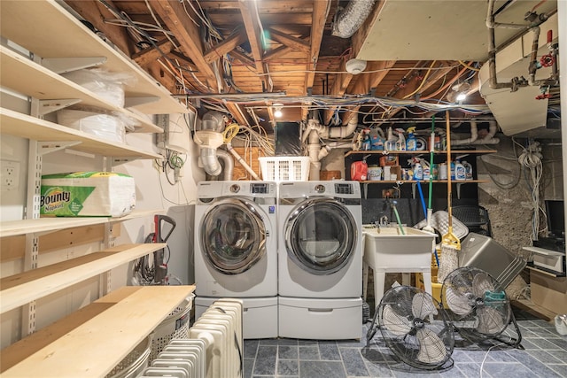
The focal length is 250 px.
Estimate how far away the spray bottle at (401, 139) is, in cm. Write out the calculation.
Edge pixels: (400, 128), (401, 151)
Real size ≈ 30.4 cm
Size in pixels = √((401 - 400)² + (151 - 128)²) = 23 px
Distance from the camera = focal length · real size / size in pixels = 250 · 30.4 / 23 = 330.4 cm
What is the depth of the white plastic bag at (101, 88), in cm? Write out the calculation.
Edge pixels: (62, 74), (124, 105)
Real size ≈ 35.8 cm
Size in pixels = √((124 - 62)² + (105 - 74)²) = 69 px
Distance from the camera = focal length · real size / size in pixels = 250 · 35.8 / 69 = 129.7 cm
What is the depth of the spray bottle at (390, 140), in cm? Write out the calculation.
Edge pixels: (391, 126), (387, 150)
Real size ≈ 33.2 cm
Size in pixels = √((391 - 387)² + (150 - 126)²) = 24 px
Distance from the camera = focal length · real size / size in pixels = 250 · 33.2 / 24 = 345.8 cm
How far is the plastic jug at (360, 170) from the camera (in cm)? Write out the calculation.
Edge pixels: (359, 160), (359, 181)
Real size ≈ 27.9 cm
Size in pixels = 181 - 160 = 21 px
Distance from the camera = focal length · real size / size in pixels = 250 · 27.9 / 21 = 332.1 cm
